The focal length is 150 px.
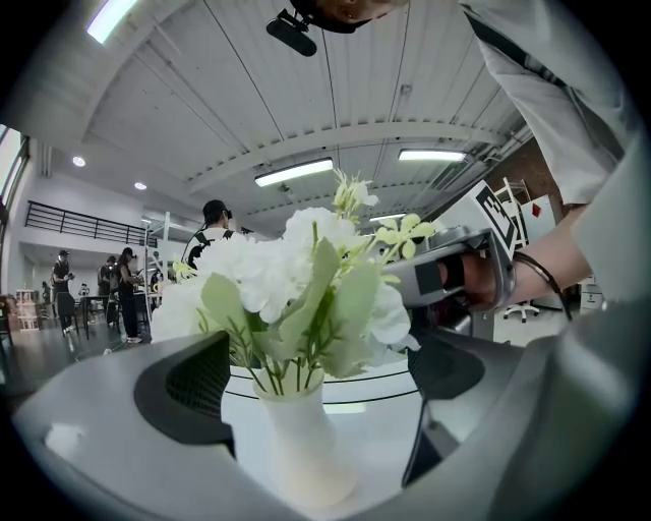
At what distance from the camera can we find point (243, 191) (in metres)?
2.903

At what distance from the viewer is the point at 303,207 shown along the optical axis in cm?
410.6

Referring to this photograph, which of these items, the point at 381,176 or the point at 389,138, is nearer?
the point at 389,138

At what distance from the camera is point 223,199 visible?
3.007m

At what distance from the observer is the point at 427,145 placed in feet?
6.642

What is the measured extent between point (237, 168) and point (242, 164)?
0.100 metres

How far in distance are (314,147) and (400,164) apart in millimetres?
1921

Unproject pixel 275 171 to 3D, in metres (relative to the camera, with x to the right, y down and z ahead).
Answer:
(-0.692, -1.268, 2.027)

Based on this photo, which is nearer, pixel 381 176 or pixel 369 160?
pixel 369 160

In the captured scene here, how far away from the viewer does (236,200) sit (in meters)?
3.195

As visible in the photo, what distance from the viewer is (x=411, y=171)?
288.1 centimetres

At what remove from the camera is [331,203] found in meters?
4.005

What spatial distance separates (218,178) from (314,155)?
5.217ft

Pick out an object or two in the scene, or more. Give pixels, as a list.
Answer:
- white vase (300,444)

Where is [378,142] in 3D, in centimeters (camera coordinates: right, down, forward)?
(90.4, -185.1, 205.4)

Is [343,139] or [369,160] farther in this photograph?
[369,160]

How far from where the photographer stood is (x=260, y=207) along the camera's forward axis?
3.736 metres

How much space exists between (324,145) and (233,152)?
1.328 metres
